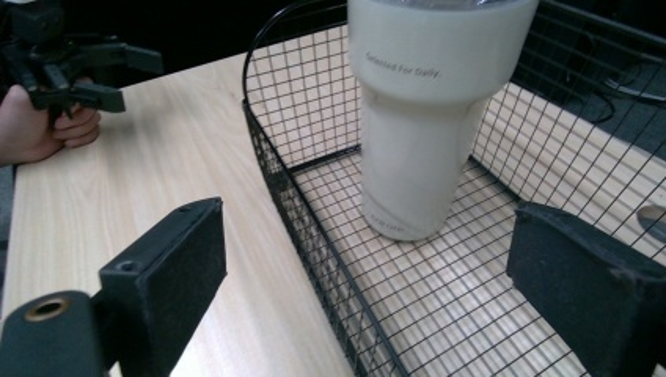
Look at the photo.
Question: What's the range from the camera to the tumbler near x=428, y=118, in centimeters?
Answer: 19.4 cm

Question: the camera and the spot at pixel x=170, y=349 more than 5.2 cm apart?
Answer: Yes

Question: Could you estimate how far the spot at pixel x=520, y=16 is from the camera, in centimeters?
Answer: 15.7 cm

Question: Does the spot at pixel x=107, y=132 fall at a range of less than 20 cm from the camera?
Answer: No

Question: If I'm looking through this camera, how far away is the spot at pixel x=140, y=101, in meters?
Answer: 0.482 m

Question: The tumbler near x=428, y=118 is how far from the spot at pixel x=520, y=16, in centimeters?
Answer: 6.4 cm

